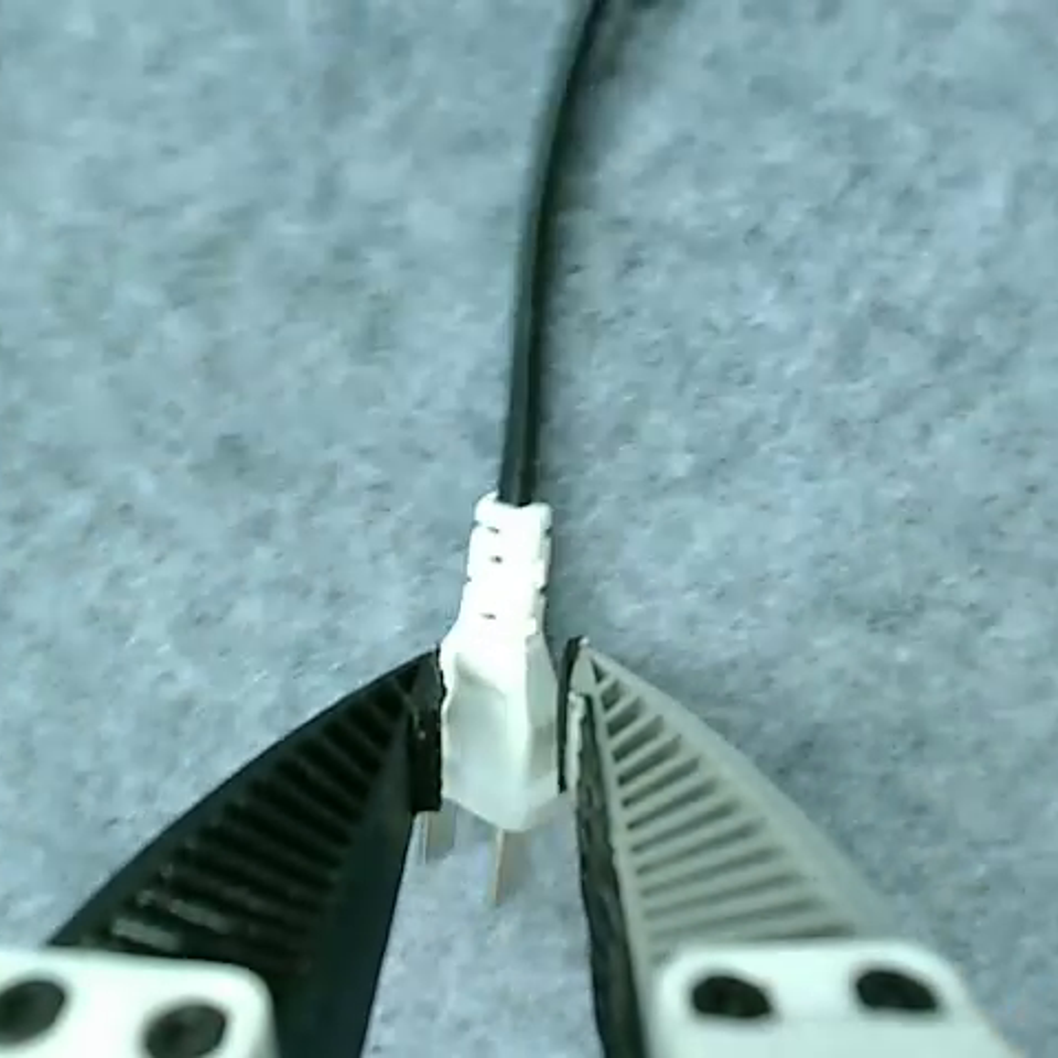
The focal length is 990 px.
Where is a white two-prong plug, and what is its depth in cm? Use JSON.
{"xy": [503, 697], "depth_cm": 12.4}
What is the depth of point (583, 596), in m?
0.13
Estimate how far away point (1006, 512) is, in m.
0.12
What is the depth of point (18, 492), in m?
0.12
